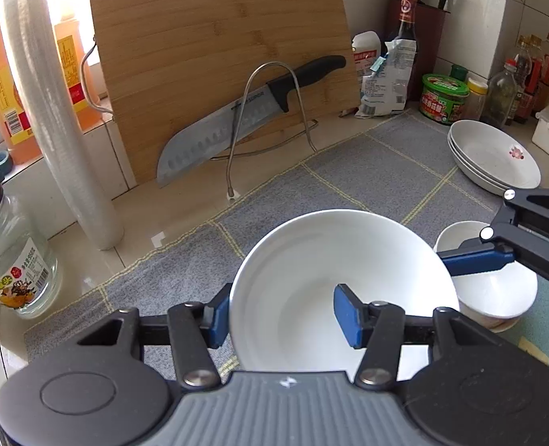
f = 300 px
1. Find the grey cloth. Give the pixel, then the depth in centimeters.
<371, 173>, 40.2 cm
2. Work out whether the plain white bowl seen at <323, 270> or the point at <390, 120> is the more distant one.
The point at <390, 120>.
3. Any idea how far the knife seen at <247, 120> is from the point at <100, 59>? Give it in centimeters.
About 19.0 cm.
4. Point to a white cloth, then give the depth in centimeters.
Not in the image.
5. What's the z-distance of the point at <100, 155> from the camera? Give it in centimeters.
About 32.8 cm.
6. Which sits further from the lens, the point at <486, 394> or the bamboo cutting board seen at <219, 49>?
The bamboo cutting board seen at <219, 49>.
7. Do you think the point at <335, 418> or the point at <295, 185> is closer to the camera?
The point at <335, 418>.
